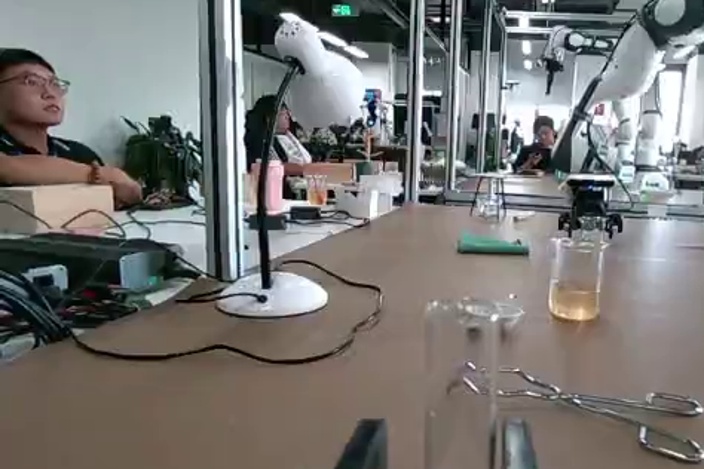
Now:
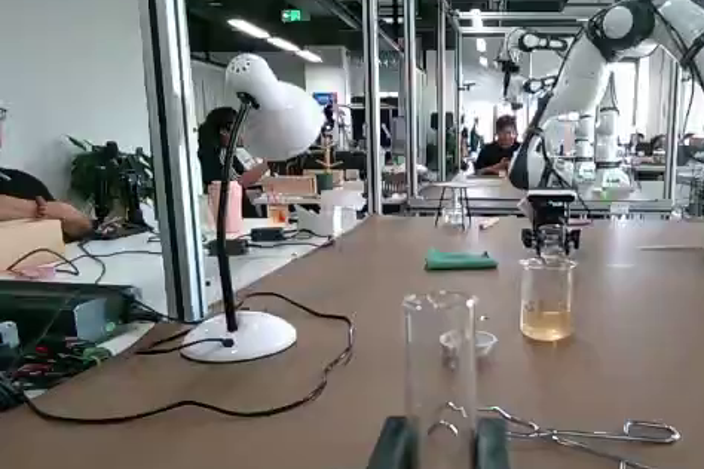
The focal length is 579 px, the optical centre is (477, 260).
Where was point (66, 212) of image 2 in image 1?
[117, 177]
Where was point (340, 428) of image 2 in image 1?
[365, 379]
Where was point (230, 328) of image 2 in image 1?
[265, 286]
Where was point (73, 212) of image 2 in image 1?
[124, 178]
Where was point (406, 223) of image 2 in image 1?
[441, 210]
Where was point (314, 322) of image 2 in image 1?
[345, 289]
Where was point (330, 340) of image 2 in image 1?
[359, 304]
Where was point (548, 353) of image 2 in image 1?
[575, 331]
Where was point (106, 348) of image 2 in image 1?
[147, 299]
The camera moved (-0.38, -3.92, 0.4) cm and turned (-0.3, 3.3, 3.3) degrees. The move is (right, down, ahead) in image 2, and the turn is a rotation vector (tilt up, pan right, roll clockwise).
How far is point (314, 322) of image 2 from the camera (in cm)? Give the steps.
Match in image 1: (345, 289)
Lens distortion: small
Corrected for the turn = (345, 289) rotated by (0.3, -3.3, -3.3) degrees = (311, 295)
Disparity in y = 295 - 322 = -27 px
Pixels from centre = 295 - 260 = 35 px
Depth = (focal length * move down - pixels from centre * move ahead) / disparity = (579 * (-3.92) - 35 * 0.4) / (-27) = (-2269.68 - 14) / (-27) = -2283.68 / (-27) = 84.6 cm
